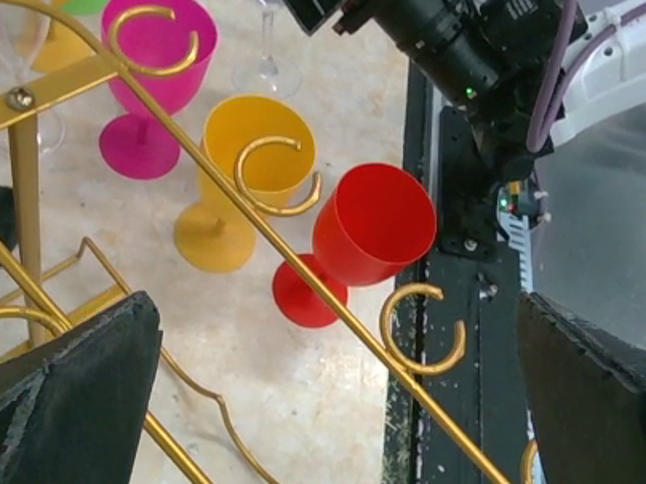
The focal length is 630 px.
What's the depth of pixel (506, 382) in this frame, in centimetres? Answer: 61.9 cm
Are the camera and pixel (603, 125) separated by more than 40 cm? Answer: yes
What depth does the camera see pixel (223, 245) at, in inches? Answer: 22.8 in
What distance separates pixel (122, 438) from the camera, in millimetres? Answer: 125 mm
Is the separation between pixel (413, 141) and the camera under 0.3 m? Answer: no
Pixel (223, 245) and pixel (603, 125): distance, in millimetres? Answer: 569 mm
